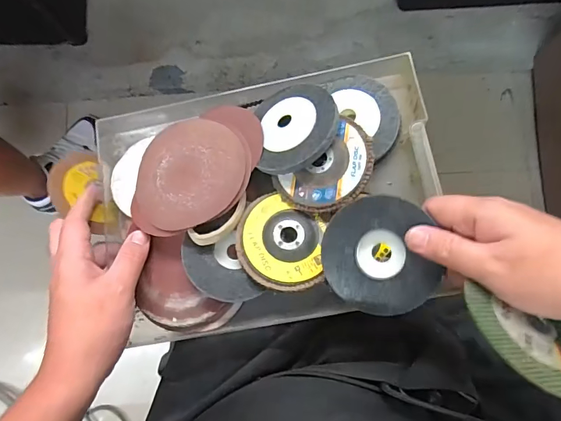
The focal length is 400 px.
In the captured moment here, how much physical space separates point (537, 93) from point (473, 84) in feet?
0.559

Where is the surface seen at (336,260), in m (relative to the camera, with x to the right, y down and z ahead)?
(0.047, 0.043, 0.339)

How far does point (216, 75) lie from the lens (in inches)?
42.59

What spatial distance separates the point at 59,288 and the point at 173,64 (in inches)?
33.73

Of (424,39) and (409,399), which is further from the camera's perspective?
(424,39)

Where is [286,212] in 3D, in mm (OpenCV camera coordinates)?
(6, 2, 384)

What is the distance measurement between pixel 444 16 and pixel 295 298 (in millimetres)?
997

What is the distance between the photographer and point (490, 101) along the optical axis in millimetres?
1100

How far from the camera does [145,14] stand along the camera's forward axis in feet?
3.598

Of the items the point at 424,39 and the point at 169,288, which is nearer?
the point at 169,288

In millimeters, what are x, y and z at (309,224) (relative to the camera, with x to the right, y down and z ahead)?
(28, 13, 376)

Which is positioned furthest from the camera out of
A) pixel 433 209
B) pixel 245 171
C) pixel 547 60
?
pixel 547 60

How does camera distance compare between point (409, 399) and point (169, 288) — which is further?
point (169, 288)

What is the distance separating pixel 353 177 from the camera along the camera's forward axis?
1.191 feet

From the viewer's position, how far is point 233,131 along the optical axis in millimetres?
395

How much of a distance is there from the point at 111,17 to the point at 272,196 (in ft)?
3.238

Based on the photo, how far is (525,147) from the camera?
1095 millimetres

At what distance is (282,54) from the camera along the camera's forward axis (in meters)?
1.056

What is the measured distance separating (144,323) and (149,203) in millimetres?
119

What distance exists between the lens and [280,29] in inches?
41.16

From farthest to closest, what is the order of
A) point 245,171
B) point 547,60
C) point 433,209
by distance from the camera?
1. point 547,60
2. point 245,171
3. point 433,209

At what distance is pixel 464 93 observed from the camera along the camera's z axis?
3.580 feet

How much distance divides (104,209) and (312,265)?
0.711 feet
